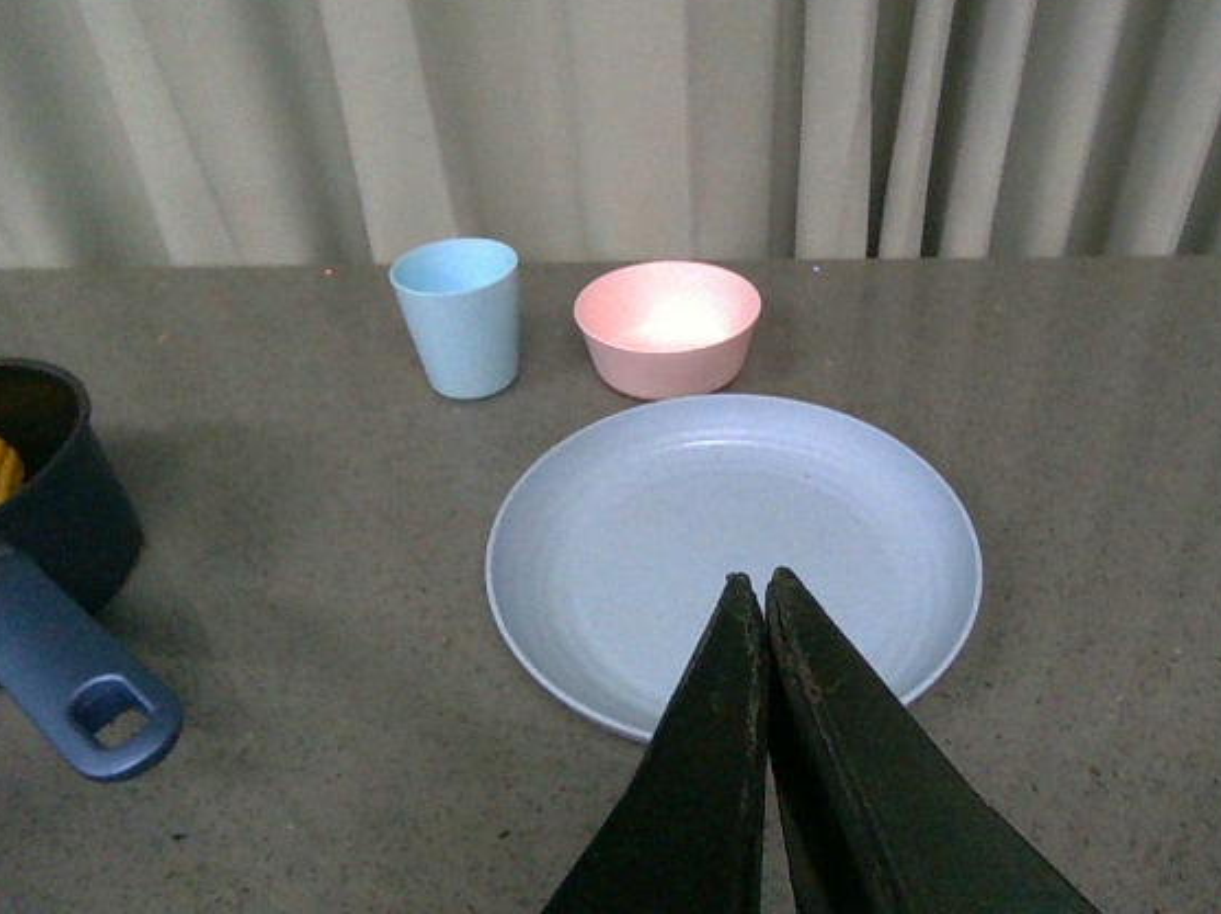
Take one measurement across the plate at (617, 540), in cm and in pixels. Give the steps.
True size: about 22.1 cm
Opposite edges: (490, 594), (969, 523)
Size in pixels = sqrt((969 - 490)^2 + (594 - 523)^2) = 484 px
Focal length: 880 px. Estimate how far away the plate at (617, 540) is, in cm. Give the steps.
Distance from the camera = focal length * true size / size in pixels = 880 * 22.1 / 484 = 40.2 cm
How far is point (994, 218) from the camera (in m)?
0.704
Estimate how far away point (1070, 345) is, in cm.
60.2
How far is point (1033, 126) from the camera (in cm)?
68.0
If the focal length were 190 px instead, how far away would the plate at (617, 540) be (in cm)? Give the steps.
Distance from the camera = focal length * true size / size in pixels = 190 * 22.1 / 484 = 8.7 cm
